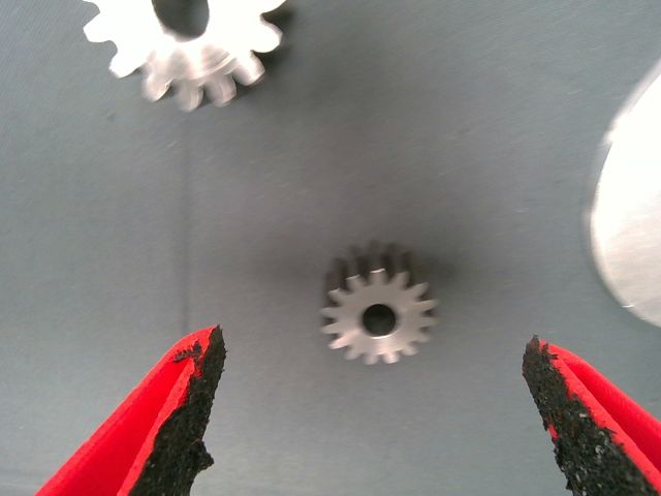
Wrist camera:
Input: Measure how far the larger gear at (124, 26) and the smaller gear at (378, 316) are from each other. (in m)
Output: I get 0.12 meters.
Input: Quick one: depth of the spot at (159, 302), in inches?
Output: The camera is 7 inches from the spot at (159, 302).
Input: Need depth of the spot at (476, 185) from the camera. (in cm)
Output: 15 centimeters.
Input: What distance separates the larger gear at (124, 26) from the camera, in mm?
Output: Close to 103 millimeters.
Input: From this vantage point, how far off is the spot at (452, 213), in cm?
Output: Roughly 16 centimeters from the viewpoint.
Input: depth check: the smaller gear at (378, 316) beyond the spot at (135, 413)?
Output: yep
